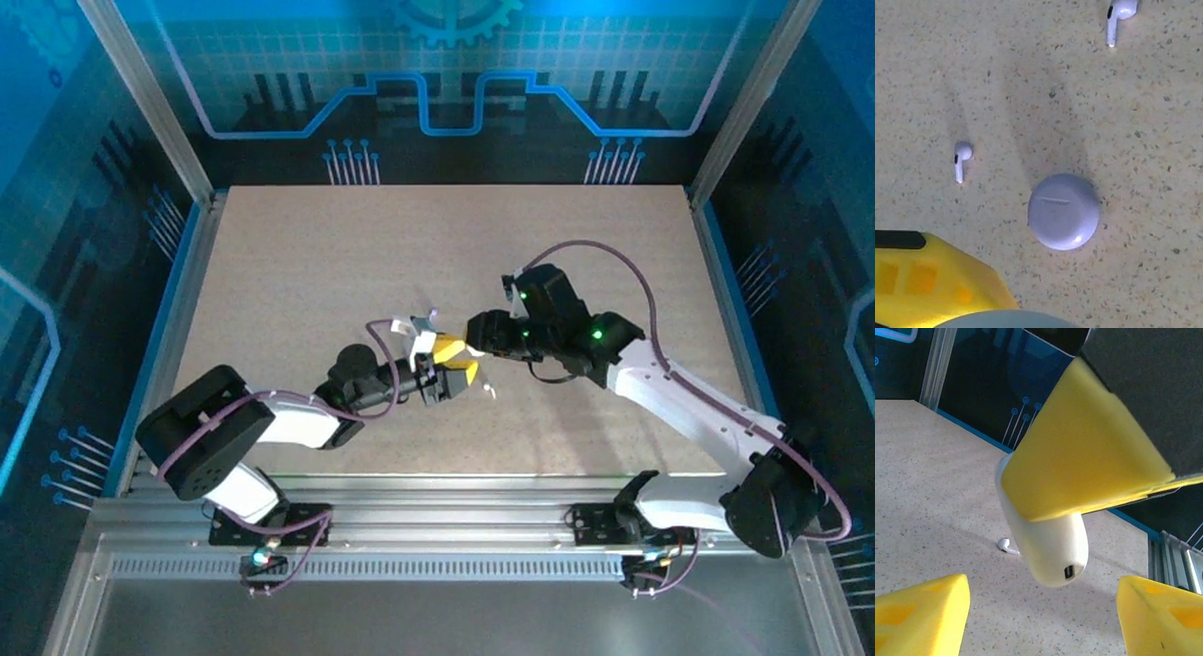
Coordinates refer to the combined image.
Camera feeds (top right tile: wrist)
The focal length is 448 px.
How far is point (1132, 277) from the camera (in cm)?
27.1
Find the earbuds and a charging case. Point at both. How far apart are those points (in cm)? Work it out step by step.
Earbuds: at (1122, 15), depth ≈ 28.0 cm
Charging case: at (1064, 211), depth ≈ 28.0 cm
Offset across the image ≈ 12.9 cm
Depth offset = 28.0 − 28.0 = 0.0 cm
Total distance = √(offset across the image² + depth offset²) = √(12.9² + 0.0²) = 12.9 cm
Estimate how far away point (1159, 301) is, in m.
0.26
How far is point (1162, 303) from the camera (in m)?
0.26
